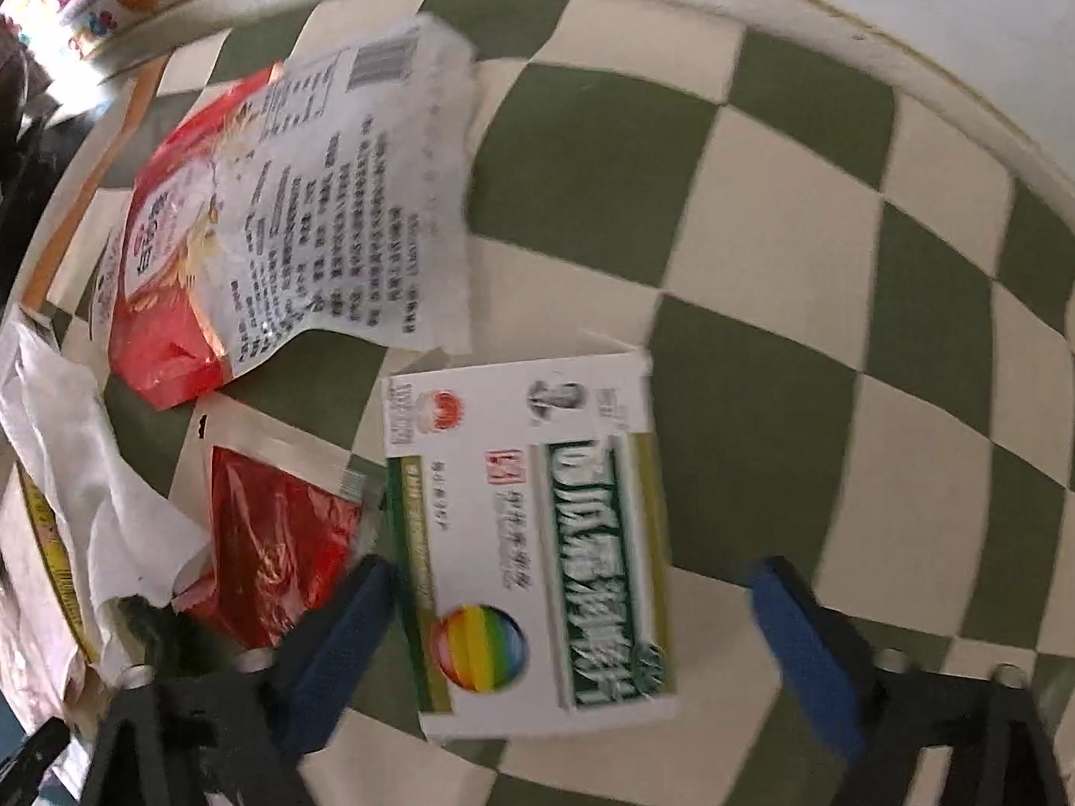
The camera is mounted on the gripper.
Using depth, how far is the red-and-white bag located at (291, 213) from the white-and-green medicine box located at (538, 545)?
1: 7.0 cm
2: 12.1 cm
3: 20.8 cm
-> 2
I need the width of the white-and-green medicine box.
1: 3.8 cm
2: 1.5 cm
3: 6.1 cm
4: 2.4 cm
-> 3
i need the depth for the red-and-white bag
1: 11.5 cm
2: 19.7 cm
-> 1
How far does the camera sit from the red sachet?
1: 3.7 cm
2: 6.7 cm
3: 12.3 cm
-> 3
